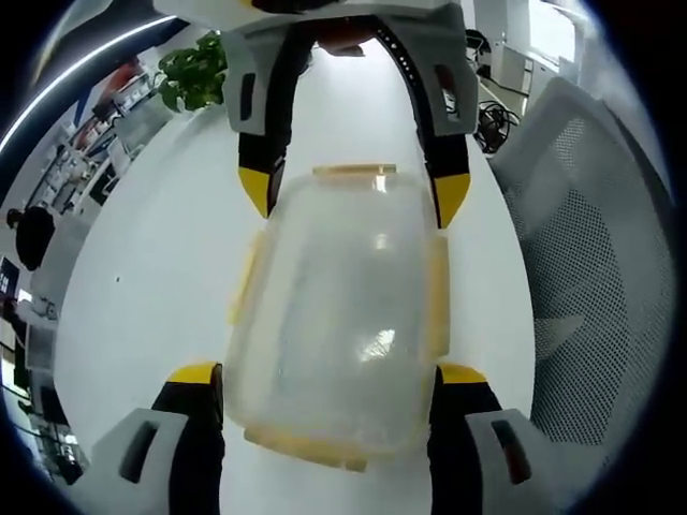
**Question:** How far into the scene is point (200,225), counting from the camera? Roughly is fine.
**Answer:** 27 cm.

**Question:** How far away from the viewer does point (342,416) sit? Roughly is fine.
**Answer:** 12 cm.

**Question:** Say the depth of point (274,184). Roughly is fine.
**Answer:** 13 cm.

